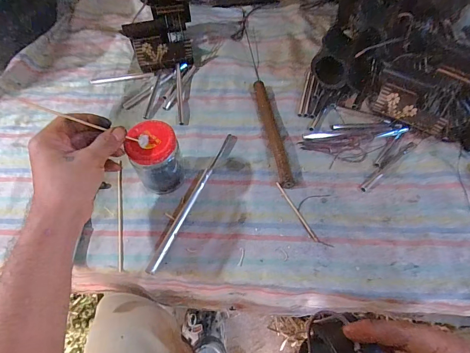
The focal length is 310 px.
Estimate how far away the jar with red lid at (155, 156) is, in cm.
42.2
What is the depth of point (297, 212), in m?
0.421
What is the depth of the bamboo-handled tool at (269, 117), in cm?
52.9
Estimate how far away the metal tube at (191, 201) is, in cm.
43.5
